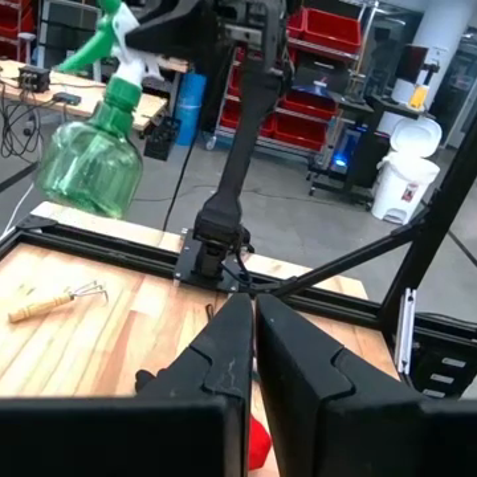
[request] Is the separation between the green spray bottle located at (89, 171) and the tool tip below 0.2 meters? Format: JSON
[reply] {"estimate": false}
